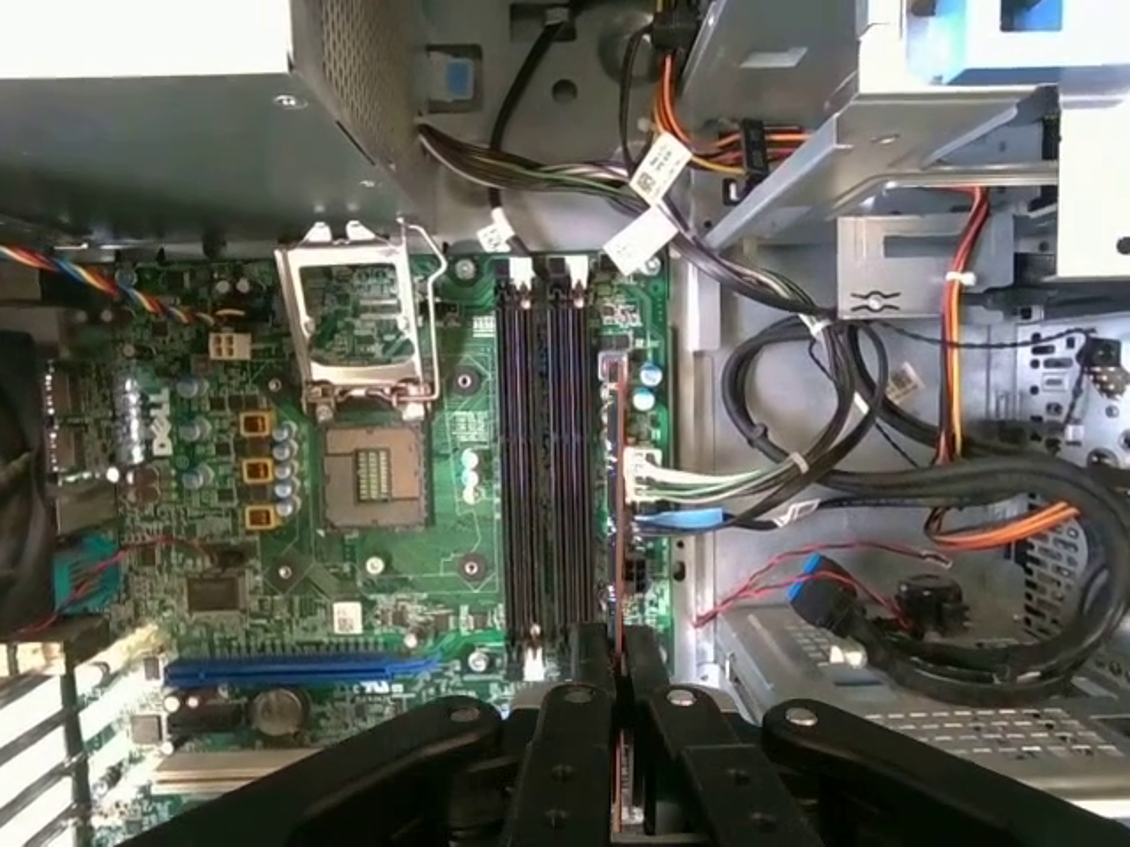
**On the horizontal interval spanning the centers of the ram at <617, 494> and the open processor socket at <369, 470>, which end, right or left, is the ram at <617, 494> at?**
right

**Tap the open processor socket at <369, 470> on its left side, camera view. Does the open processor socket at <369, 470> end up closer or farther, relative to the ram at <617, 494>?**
closer

